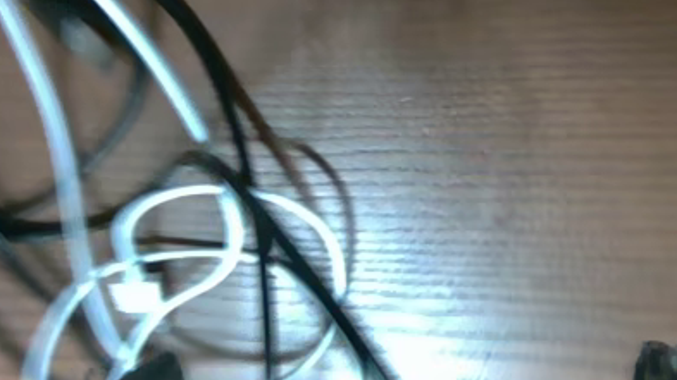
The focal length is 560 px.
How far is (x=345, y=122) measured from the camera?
0.617 ft

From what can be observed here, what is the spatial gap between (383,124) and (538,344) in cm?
9.8

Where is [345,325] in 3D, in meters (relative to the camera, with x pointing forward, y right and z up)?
(0.208, 0.003, -0.051)

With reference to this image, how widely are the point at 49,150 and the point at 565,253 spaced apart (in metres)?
0.19

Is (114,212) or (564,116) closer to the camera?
(564,116)

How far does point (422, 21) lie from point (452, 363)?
12.3 centimetres

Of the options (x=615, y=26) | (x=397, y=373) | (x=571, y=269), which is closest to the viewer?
(x=615, y=26)

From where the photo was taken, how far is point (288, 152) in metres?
0.19

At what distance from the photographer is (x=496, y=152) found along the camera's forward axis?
0.597ft

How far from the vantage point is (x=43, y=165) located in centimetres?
21.1

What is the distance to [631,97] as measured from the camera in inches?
6.69

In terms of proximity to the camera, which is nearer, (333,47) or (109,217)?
(333,47)

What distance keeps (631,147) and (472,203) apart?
0.06 m

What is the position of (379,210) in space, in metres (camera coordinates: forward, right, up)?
(0.194, 0.015, -0.007)

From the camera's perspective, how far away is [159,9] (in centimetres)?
18.9

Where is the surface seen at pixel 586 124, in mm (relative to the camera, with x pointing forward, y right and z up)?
(174, 80, 21)

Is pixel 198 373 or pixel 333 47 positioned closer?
pixel 333 47

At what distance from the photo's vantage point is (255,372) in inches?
8.65

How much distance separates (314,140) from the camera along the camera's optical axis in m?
0.19

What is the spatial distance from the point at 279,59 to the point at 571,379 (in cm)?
15.5

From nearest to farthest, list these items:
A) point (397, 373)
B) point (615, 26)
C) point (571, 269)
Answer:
point (615, 26), point (571, 269), point (397, 373)

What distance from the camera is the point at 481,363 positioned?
20.3cm

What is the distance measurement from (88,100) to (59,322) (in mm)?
90
